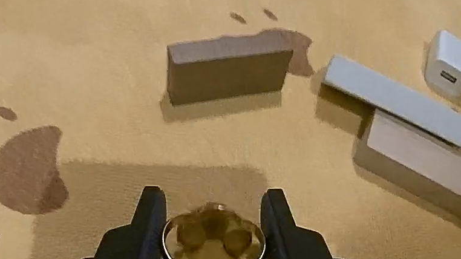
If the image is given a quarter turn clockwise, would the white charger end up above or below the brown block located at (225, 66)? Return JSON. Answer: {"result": "below"}
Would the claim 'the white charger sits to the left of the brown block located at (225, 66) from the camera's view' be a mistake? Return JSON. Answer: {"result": "yes"}
